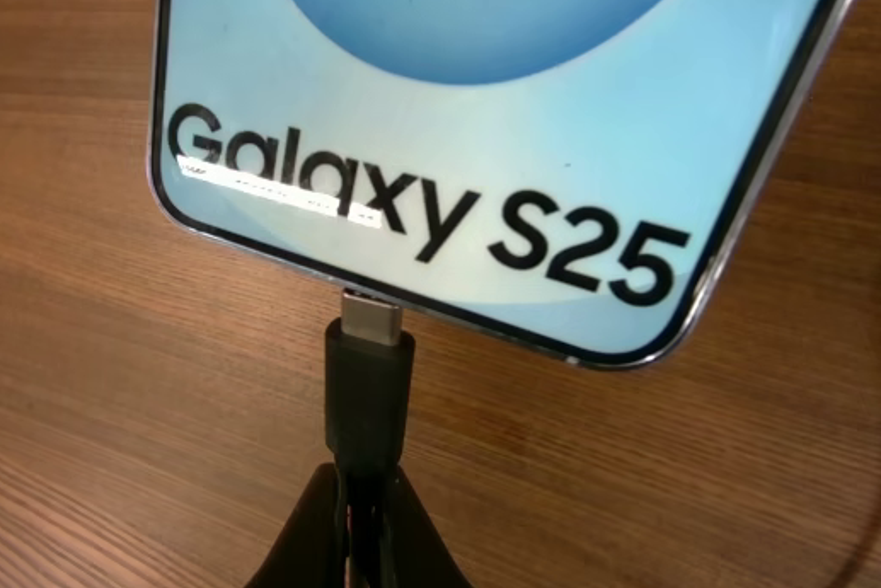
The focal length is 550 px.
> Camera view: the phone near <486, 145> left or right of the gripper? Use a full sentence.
Relative to the gripper, the phone near <486, 145> is on the right.
